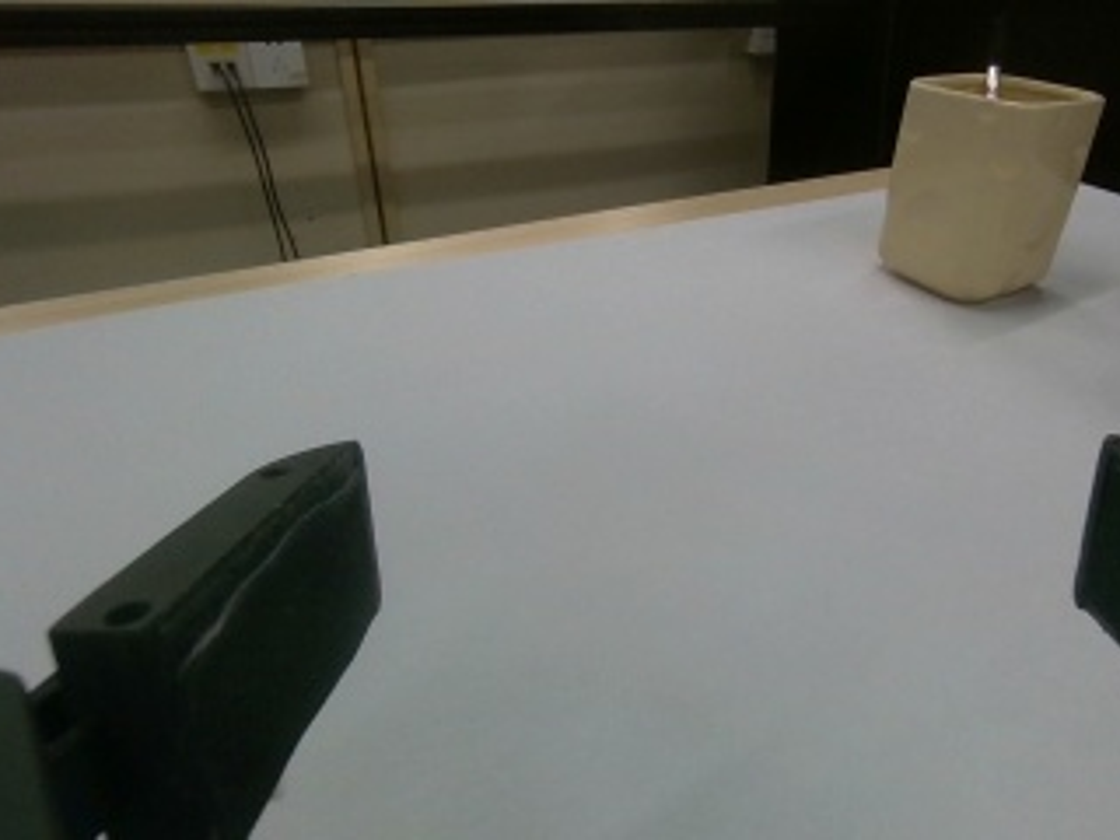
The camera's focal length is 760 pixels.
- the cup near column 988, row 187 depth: 39 cm.
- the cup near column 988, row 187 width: 10 cm.
